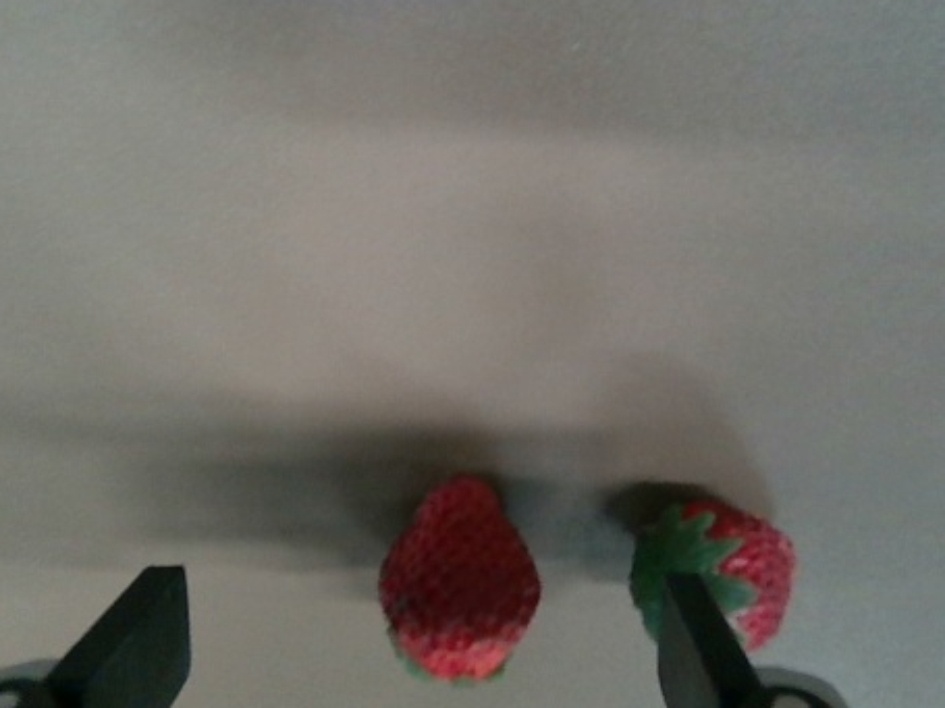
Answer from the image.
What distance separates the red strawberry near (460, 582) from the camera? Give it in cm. Depth: 14.7 centimetres.
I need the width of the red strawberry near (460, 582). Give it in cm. I'd say 2.9 centimetres.
